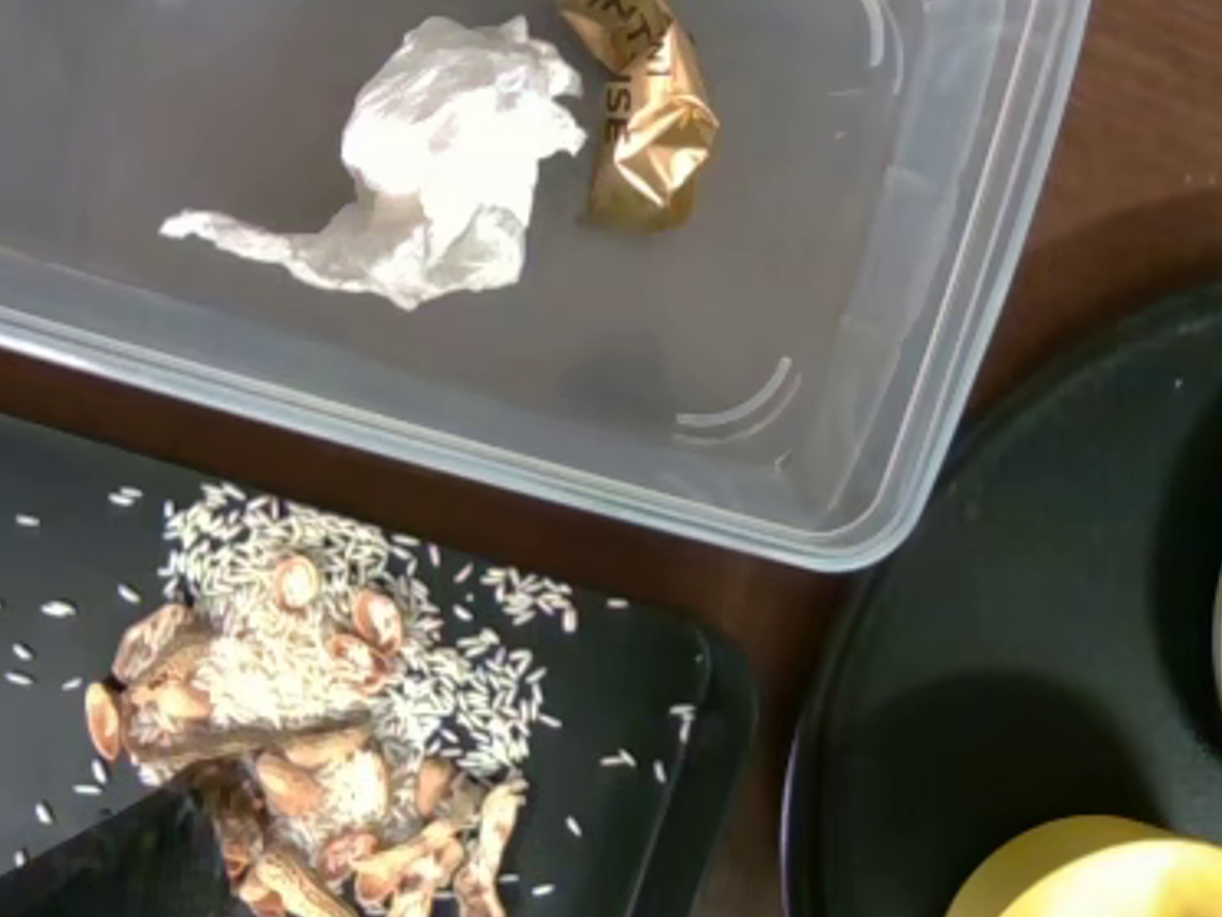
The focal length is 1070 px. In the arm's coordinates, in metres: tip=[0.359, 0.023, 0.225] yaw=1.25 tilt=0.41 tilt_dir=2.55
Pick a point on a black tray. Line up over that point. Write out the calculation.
Black tray: pixel (1016, 708)
Going straight down, the gripper lands at: (658, 525)
Error right in the picture ≈ 0.117 m
Error up in the picture ≈ -0.060 m
Picture right, in the arm's axes = (cos(yaw), sin(yaw)) = (cos(1.25), sin(1.25)) = (0.315, 0.949)
Picture up, in the arm's axes = (-sin(yaw), cos(yaw)) = (-0.949, 0.315)
Move = error right × picture right + error up × picture up = 0.117 × (0.315, 0.949) + (-0.060) × (-0.949, 0.315) = (0.094, 0.092) m
Goal = tip + move = (0.359, 0.023) + (0.094, 0.092) = (0.453, 0.115) m
Distance to move = √(0.094² + 0.092²) = 0.132 m
Already lined up (within 0.02 m)? 0.132 ≥ 0.02, so no
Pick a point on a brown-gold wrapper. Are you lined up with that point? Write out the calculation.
Brown-gold wrapper: pixel (658, 113)
Going straight down, the gripper lands at: (658, 525)
Error right in the picture ≈ -0.002 m
Error up in the picture ≈ 0.115 m
Picture right, in the arm's axes = (cos(yaw), sin(yaw)) = (cos(1.25), sin(1.25)) = (0.315, 0.949)
Picture up, in the arm's axes = (-sin(yaw), cos(yaw)) = (-0.949, 0.315)
Move = error right × picture right + error up × picture up = -0.002 × (0.315, 0.949) + 0.115 × (-0.949, 0.315) = (-0.110, 0.034) m
Goal = tip + move = (0.359, 0.023) + (-0.110, 0.034) = (0.249, 0.057) m
Distance to move = √((-0.110)² + 0.034²) = 0.115 m
Lined up (within 0.02 m)? 0.115 ≥ 0.02, so no
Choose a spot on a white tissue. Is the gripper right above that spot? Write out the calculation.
White tissue: pixel (461, 119)
Going straight down, the gripper lands at: (658, 525)
Error right in the picture ≈ -0.051 m
Error up in the picture ≈ 0.106 m
Picture right, in the arm's axes = (cos(yaw), sin(yaw)) = (cos(1.25), sin(1.25)) = (0.315, 0.949)
Picture up, in the arm's axes = (-sin(yaw), cos(yaw)) = (-0.949, 0.315)
Move = error right × picture right + error up × picture up = -0.051 × (0.315, 0.949) + 0.106 × (-0.949, 0.315) = (-0.117, -0.015) m
Goal = tip + move = (0.359, 0.023) + (-0.117, -0.015) = (0.242, 0.008) m
Distance to move = √((-0.117)² + (-0.015)²) = 0.118 m
Lined up (within 0.02 m)? 0.118 ≥ 0.02, so no
